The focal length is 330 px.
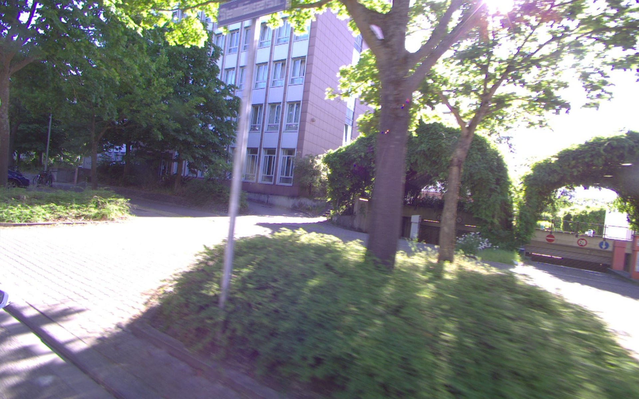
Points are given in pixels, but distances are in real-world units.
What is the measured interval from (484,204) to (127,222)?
13942 mm

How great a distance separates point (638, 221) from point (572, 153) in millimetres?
15019

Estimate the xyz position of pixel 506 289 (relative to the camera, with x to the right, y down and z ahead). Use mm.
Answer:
(2085, 883, 3700)

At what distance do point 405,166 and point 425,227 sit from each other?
26.9 meters

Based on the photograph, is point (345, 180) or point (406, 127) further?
point (345, 180)

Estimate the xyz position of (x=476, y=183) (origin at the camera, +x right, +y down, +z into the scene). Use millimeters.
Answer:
(6935, -1062, 14606)

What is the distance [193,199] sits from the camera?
18456 millimetres

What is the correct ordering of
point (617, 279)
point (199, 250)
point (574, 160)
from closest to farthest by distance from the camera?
1. point (199, 250)
2. point (617, 279)
3. point (574, 160)

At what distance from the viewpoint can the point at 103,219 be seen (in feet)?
31.2

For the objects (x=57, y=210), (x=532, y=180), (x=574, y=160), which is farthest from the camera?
(x=574, y=160)

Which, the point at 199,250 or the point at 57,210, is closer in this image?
the point at 199,250

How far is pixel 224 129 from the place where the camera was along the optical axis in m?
20.2

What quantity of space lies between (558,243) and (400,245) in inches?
1063

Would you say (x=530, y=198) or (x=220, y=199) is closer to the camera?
(x=530, y=198)

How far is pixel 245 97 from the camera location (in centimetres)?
281

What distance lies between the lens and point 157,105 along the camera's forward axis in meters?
17.9

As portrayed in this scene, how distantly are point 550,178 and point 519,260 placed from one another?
506 cm

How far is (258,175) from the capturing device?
1050 inches

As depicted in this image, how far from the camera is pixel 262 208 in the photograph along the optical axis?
71.4 feet

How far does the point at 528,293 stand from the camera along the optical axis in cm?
363

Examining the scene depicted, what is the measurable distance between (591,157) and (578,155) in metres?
0.46

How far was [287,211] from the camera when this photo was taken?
2267cm

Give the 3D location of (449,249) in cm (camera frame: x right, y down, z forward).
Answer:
(304, 94, 776)
